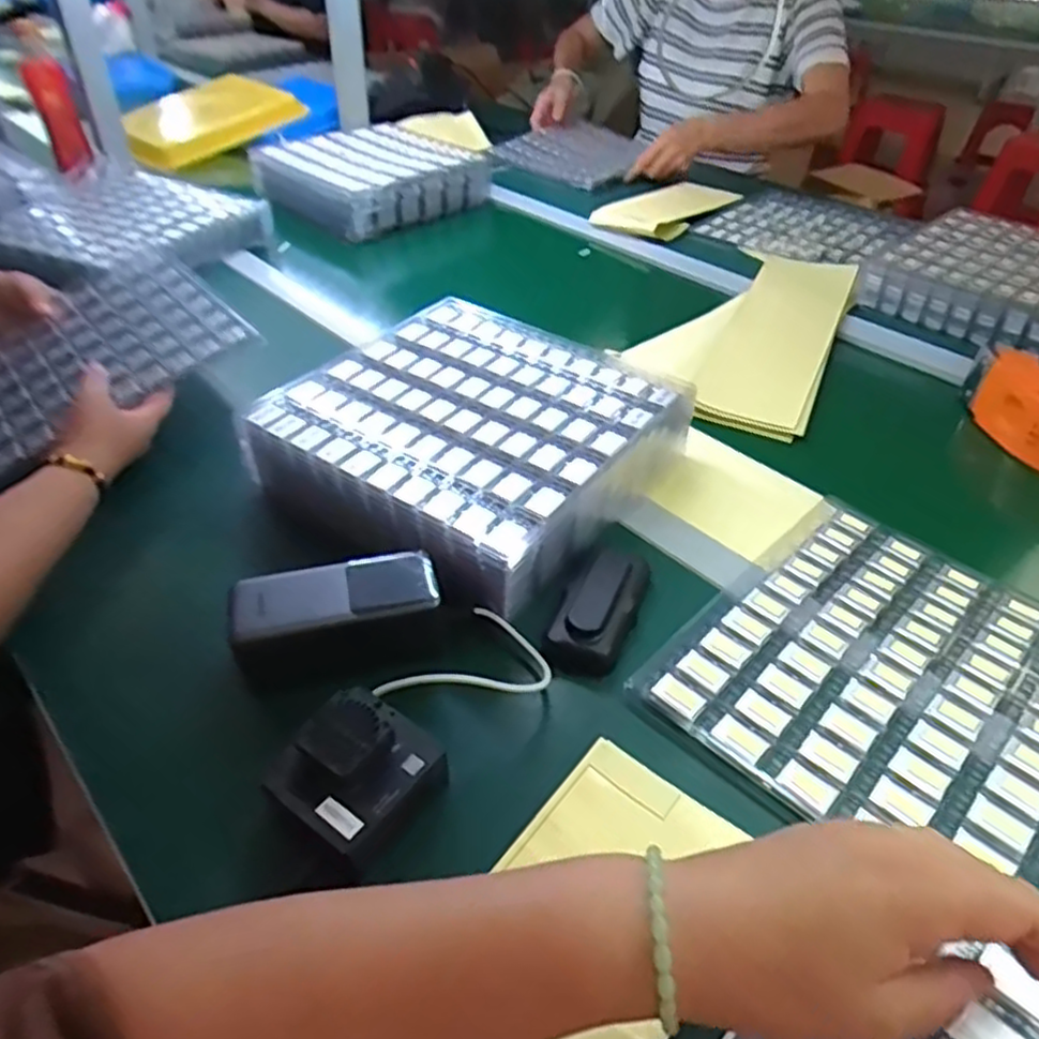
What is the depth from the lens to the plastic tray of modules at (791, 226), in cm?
110.6
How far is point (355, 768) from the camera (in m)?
0.384
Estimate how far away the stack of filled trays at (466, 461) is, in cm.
61.9
